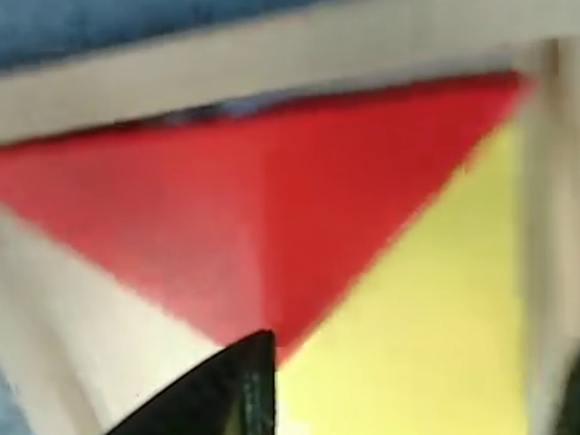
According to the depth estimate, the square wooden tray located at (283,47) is 10.3cm from the camera.
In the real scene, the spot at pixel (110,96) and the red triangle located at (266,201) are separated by 2.9cm, point to point.
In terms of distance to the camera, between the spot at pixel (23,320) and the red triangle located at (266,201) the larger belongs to the spot at pixel (23,320).
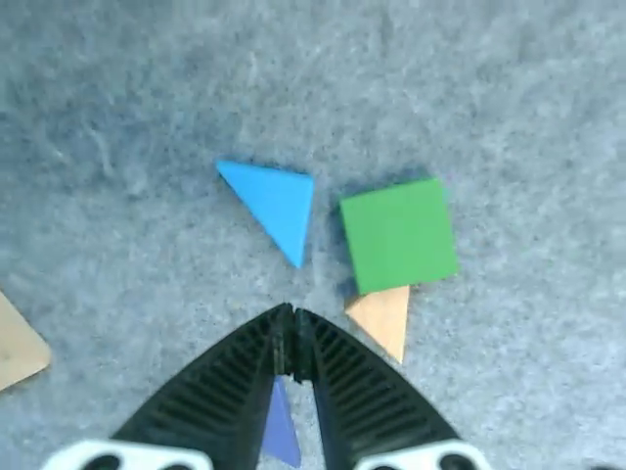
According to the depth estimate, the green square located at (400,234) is 15.4cm from the camera.
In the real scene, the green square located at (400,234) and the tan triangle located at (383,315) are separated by 3.5cm, point to point.
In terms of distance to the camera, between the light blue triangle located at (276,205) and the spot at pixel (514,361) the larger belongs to the spot at pixel (514,361).
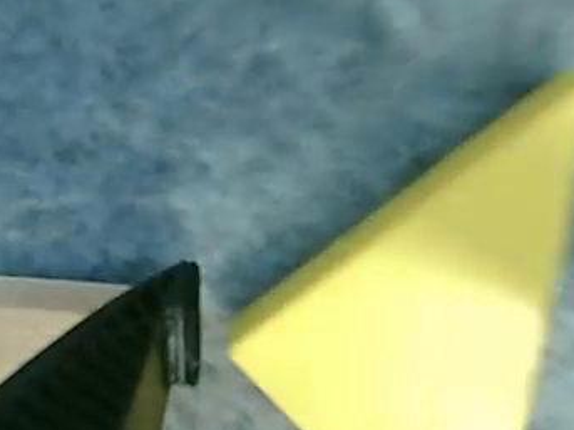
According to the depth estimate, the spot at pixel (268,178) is 12.1cm from the camera.
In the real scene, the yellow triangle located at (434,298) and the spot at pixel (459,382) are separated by 1.7cm, point to point.
